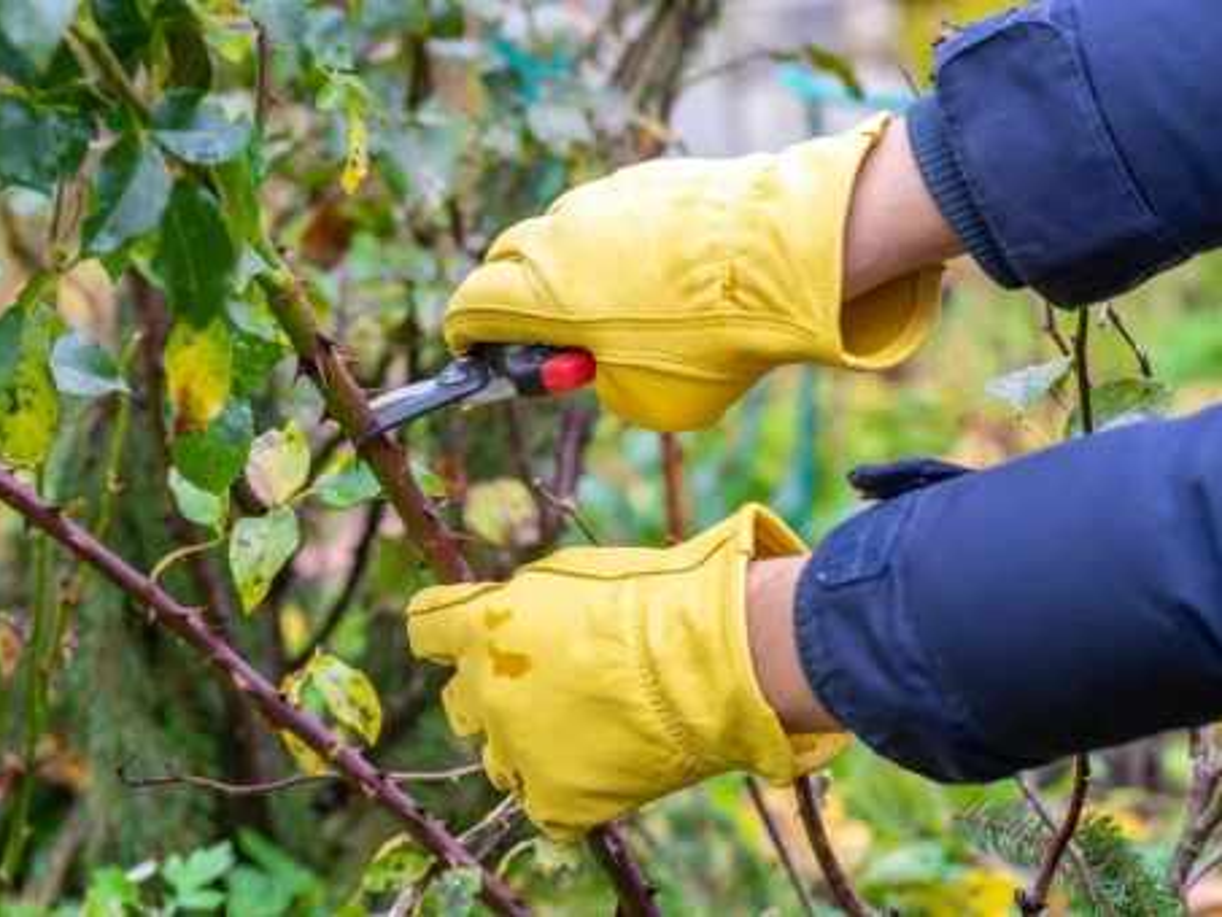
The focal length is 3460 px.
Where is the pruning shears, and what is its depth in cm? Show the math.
Pixel: (484, 381)
Edge pixels: (370, 408), (592, 357)
Size in the image = sqrt((592 - 370)^2 + (408 - 357)^2) = 228 px
Real size: about 9.0 cm
Distance from the camera = focal length * real size / size in the image = 3460 * 9.0 / 228 = 136.6 cm
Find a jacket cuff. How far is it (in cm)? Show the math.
Pixel: (886, 654)
Edge pixels: (829, 538), (948, 780)
Size in the image = sqrt((948 - 829)^2 + (780 - 538)^2) = 270 px
Real size: about 9.7 cm
Distance from the camera = focal length * real size / size in the image = 3460 * 9.7 / 270 = 124.3 cm
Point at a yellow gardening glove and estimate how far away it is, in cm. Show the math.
Pixel: (694, 279)
Edge pixels: (451, 300), (937, 268)
Size in the image = sqrt((937 - 451)^2 + (300 - 268)^2) = 487 px
Real size: about 18.9 cm
Distance from the camera = focal length * real size / size in the image = 3460 * 18.9 / 487 = 134.3 cm
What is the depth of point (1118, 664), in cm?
120.7
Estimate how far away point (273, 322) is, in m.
1.34
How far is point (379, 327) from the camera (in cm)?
185.8
